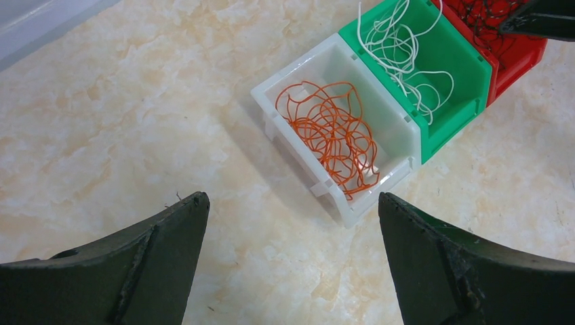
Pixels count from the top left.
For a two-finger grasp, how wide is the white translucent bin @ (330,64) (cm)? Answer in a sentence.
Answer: The breadth of the white translucent bin @ (330,64) is about 12.3 centimetres.
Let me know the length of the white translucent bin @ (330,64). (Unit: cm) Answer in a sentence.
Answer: Lengthwise, the white translucent bin @ (330,64) comes in at around 18.0 centimetres.
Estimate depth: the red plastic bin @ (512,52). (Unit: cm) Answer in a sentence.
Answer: Looking through the camera, the red plastic bin @ (512,52) is about 40.0 centimetres away.
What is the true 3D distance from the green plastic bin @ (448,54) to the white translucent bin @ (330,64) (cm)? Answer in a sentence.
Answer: Between the green plastic bin @ (448,54) and the white translucent bin @ (330,64), the distance is 14.9 centimetres.
